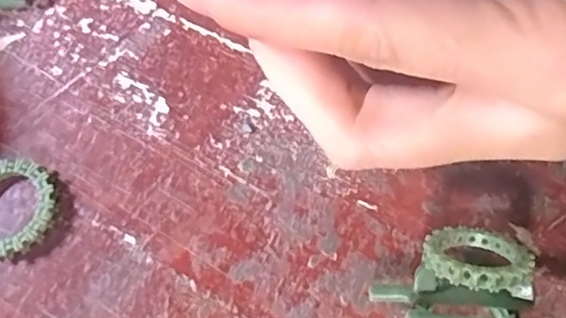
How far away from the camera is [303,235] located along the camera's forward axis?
0.156 metres

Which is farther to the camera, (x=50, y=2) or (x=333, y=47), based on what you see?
(x=50, y=2)

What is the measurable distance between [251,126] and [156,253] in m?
0.043

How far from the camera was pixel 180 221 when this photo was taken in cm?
16.1

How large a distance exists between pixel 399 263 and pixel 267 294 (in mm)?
36

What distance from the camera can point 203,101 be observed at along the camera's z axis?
0.170 m

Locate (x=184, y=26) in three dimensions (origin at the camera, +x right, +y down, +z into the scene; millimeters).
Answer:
(-30, -42, 178)

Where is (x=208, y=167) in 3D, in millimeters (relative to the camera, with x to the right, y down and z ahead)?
(-20, 2, 164)

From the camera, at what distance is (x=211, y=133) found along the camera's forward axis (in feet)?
0.549

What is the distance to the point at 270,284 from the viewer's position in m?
0.153

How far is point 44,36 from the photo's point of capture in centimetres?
18.3

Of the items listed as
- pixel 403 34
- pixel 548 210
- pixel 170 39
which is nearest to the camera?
pixel 403 34

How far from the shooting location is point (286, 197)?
0.159 meters

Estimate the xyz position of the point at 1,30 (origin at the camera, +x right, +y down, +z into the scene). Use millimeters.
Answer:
(-86, -41, 185)

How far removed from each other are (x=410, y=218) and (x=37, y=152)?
0.352ft

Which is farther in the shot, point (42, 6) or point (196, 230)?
point (42, 6)

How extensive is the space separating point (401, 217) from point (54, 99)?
108mm

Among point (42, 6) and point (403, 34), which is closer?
point (403, 34)

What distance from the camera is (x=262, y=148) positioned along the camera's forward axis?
16.4 cm

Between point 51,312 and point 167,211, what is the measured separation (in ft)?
0.122

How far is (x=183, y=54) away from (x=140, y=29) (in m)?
0.017

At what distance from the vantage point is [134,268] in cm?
15.9

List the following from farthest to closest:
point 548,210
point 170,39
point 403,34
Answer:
point 170,39 → point 548,210 → point 403,34
